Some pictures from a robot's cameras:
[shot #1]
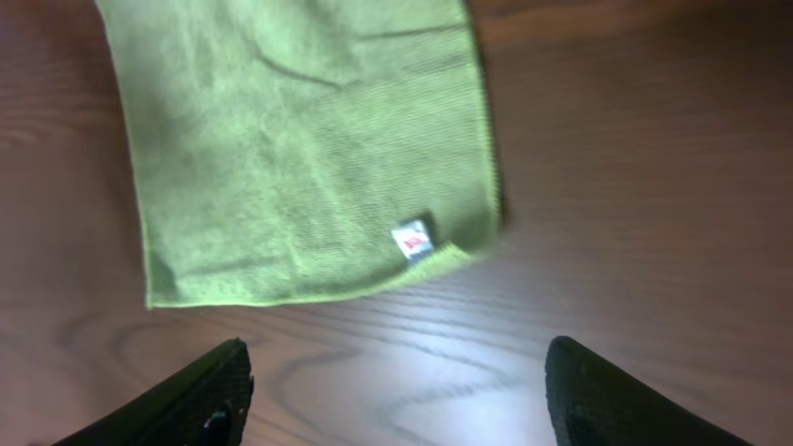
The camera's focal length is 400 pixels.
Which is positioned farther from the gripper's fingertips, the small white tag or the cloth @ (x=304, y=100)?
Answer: cloth
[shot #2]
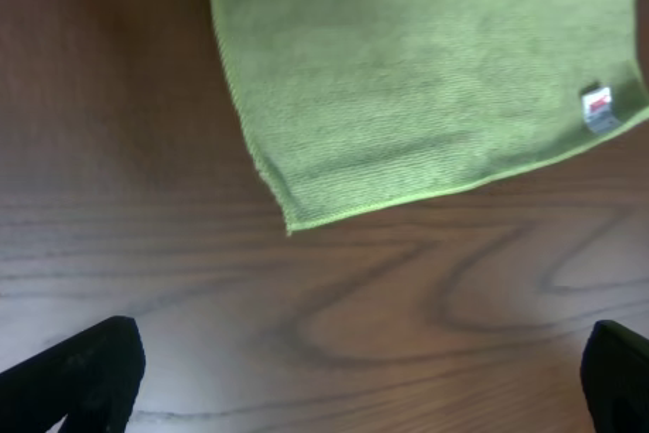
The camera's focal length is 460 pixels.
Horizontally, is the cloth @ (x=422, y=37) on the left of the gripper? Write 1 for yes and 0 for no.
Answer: 0
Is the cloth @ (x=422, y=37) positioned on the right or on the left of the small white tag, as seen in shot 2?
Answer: left
